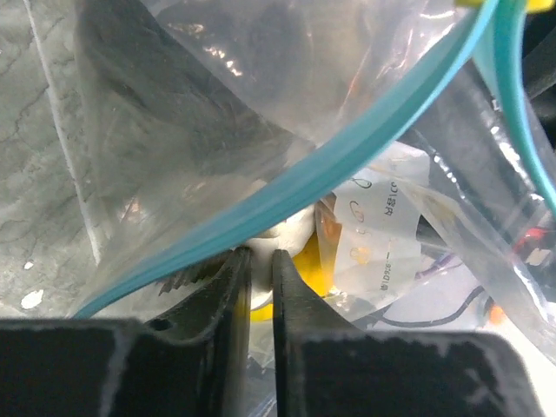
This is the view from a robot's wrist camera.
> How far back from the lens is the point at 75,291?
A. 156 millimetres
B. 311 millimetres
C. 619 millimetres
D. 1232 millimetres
A. 156 millimetres
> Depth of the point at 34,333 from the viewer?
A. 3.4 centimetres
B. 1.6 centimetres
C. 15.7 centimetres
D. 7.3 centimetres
A. 3.4 centimetres
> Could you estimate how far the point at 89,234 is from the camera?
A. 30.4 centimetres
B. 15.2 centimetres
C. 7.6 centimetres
B. 15.2 centimetres
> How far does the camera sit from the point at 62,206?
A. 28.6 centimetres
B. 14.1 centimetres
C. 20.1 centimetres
B. 14.1 centimetres
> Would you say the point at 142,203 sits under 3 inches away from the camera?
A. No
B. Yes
A. No
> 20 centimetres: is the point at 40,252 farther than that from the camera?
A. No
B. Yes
A. No
